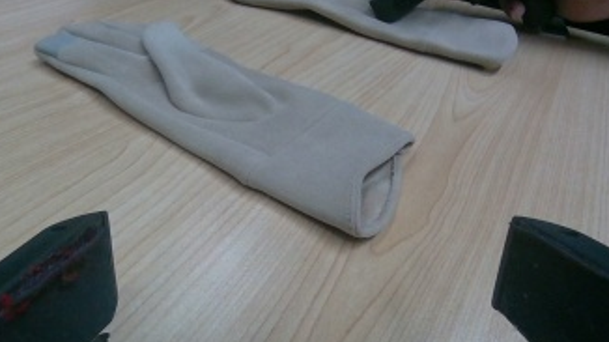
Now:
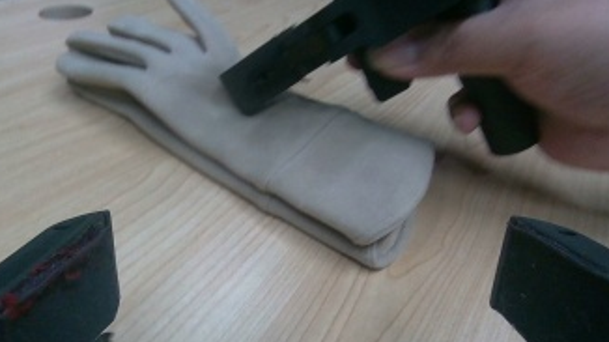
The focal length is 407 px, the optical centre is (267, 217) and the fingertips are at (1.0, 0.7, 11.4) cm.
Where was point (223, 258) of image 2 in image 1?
[200, 236]
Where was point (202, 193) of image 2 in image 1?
[180, 168]
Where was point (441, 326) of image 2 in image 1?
[425, 303]
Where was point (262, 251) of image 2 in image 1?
[241, 228]
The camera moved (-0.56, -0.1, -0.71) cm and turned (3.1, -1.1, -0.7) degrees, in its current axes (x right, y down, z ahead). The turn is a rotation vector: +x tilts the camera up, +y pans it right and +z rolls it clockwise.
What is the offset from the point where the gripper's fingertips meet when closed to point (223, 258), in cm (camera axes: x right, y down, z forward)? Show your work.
In image 1: (200, 236)
Lens distortion: small
Corrected for the turn = (200, 236) rotated by (-3.1, 1.1, 0.7) degrees = (207, 257)
Parallax in x = 207 − 223 = -16 px
Pixels from centre = 207 − 267 = -60 px
Depth = (focal length × move right − pixels from centre × move ahead) / parallax = (407 × (-0.56) − (-60) × (-0.71)) / (-16) = (-227.92 − 42.6) / (-16) = -270.52 / (-16) = 16.9 cm
Right of the camera = (x − centre x) × depth / focal length = (223 − 267) × 16.9 / 407 = -1.8 cm
Down from the camera = (y − centre y) × depth / focal length = (258 − 217) × 16.9 / 407 = 1.7 cm
From the fingertips = (right, down, depth) − fingertips = (-1.8, 1.7, 16.9) − (1.0, 0.7, 11.4) = (-2.8, 1.0, 5.5) cm
Between the fingers? no
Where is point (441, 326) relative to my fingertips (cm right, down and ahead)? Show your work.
In image 1: (425, 303)
Lens distortion: small
Corrected for the turn = (425, 303) rotated by (-3.1, 1.1, 0.7) degrees = (435, 329)
Parallax in x = 435 − 441 = -6 px, too small to triangulate
Estimated depth ≈ 15.4 cm
Right of the camera = (x − centre x) × depth / focal length = (441 − 267) × 15.4 / 407 = 6.6 cm
Down from the camera = (y − centre y) × depth / focal length = (326 − 217) × 15.4 / 407 = 4.1 cm
From the fingertips = (right, down, depth) − fingertips = (6.6, 4.1, 15.4) − (1.0, 0.7, 11.4) = (5.6, 3.4, 4.0) cm
Between the fingers? no
